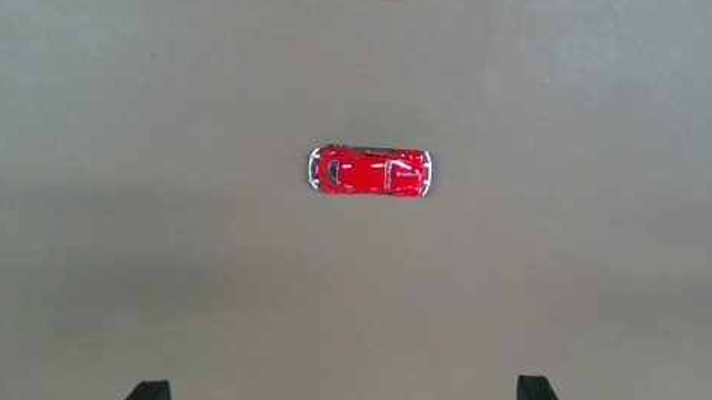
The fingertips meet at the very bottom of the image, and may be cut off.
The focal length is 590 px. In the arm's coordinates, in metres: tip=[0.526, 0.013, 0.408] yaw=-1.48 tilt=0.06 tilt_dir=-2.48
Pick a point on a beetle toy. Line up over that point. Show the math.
Beetle toy: pixel (368, 169)
Spot straight below the gripper: (361, 178)
Gap right in the image ~ 0.007 m
Gap up in the image ~ 0.007 m
Image right, in the arm's axes = (cos(yaw), sin(yaw)) = (cos(-1.48), sin(-1.48)) = (0.091, -0.996)
Image up, in the arm's axes = (-sin(yaw), cos(yaw)) = (0.996, 0.091)
Move = gap right * image right + gap up * image up = 0.007 * (0.091, -0.996) + 0.007 * (0.996, 0.091) = (0.008, -0.006) m
New position = tip + move = (0.526, 0.013) + (0.008, -0.006) = (0.534, 0.007) m
Length of the move = sqrt(0.008**2 + (-0.006)**2) = 0.010 m
Already lined up (within 0.02 m)? 0.010 < 0.02, so yes
